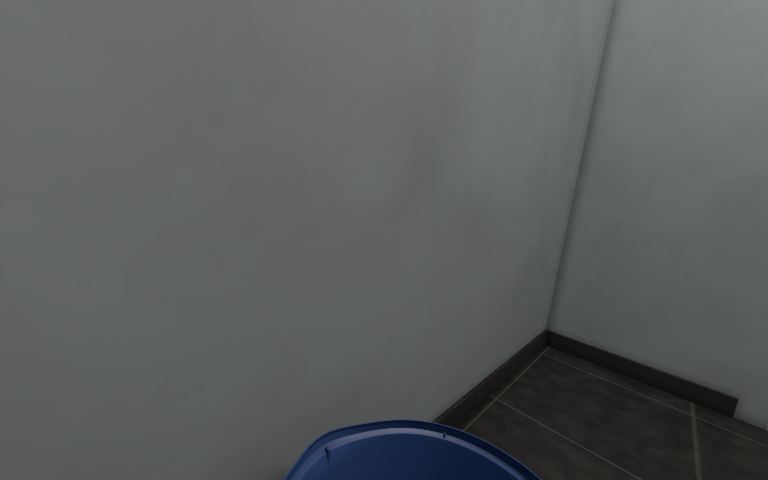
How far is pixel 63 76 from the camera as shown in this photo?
0.623 feet

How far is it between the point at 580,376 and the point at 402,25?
113.1cm

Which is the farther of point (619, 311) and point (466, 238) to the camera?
point (619, 311)

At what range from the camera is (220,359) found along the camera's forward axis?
0.295 metres

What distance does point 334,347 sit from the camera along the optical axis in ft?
1.315

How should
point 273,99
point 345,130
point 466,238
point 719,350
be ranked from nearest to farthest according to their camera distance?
point 273,99, point 345,130, point 466,238, point 719,350

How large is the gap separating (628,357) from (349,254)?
1147 millimetres

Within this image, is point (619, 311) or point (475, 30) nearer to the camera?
point (475, 30)

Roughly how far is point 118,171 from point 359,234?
0.790 ft

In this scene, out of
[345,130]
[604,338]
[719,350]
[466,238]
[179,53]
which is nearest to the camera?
[179,53]

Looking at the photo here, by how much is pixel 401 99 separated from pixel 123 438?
0.447 m

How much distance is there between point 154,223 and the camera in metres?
0.237

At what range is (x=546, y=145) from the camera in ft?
2.708

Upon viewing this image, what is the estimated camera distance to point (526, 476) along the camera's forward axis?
313mm

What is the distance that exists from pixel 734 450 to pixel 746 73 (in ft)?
3.213

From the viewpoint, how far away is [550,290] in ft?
3.773

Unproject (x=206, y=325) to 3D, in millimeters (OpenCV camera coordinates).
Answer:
(-162, 78, 280)

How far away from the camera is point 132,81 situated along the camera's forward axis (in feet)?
0.699

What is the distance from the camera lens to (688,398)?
3.049ft

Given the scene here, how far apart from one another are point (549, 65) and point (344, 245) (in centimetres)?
71.4

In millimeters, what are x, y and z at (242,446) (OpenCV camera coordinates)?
(-153, 223, 330)

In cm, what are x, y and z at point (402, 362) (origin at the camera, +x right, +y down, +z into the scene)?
(3.2, 21.0, 52.3)
